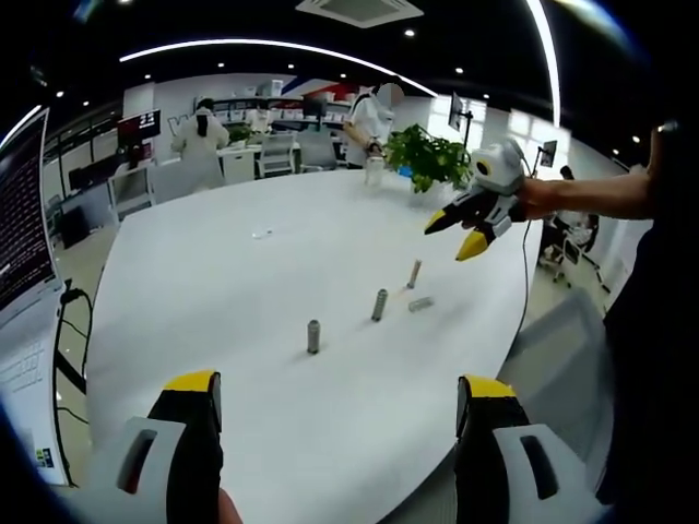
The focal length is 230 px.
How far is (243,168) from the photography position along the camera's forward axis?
252.9 cm

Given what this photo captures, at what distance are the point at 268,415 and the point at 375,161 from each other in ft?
3.487

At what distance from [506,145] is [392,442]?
399 millimetres

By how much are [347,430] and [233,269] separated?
368 mm

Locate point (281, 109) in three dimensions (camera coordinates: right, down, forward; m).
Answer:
(-1.569, -4.065, 4.574)

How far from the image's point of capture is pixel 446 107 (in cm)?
459.5

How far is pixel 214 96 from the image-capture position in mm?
3517

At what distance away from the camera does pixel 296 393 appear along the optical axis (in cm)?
24.7

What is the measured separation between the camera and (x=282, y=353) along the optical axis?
29.3cm

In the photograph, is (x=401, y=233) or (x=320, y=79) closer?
(x=401, y=233)

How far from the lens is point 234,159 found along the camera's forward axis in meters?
2.416

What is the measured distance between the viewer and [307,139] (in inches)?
83.87

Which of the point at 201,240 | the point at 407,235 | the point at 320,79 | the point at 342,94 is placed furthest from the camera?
the point at 342,94

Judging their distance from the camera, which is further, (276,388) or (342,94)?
(342,94)

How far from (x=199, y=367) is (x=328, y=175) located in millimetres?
1177

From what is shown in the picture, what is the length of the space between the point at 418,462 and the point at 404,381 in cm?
11.3

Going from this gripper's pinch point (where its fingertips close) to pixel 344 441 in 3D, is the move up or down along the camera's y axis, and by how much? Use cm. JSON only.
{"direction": "down", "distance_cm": 12.6}

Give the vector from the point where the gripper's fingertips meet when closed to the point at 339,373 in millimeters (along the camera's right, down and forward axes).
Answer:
(-10, 72, 161)

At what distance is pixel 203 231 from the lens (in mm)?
557

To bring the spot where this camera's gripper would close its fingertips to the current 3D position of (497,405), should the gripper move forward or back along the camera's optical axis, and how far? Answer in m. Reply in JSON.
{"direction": "back", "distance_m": 0.048}

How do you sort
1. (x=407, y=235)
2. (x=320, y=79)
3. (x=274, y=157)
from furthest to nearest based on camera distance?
1. (x=320, y=79)
2. (x=274, y=157)
3. (x=407, y=235)

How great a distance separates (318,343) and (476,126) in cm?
641.6

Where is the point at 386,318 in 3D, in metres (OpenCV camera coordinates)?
(0.068, 0.075, 0.367)

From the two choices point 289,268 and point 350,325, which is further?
point 289,268

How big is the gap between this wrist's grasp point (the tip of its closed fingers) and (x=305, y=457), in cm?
15.8

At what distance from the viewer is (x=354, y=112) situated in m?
1.376

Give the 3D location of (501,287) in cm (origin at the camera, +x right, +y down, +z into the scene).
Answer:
(38.5, 3.7, 46.9)
